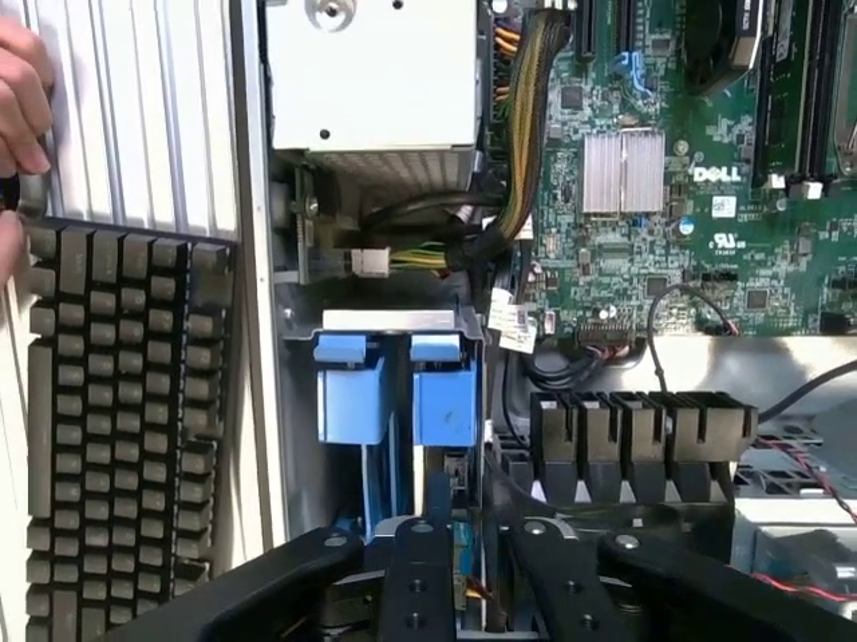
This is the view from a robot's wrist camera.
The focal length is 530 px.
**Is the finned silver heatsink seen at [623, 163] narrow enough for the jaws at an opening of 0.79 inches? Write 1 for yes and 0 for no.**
0

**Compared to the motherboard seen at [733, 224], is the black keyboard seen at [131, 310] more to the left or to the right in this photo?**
left

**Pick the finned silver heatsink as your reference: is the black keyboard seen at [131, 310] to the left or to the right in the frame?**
left

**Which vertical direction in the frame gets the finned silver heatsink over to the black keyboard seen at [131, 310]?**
down

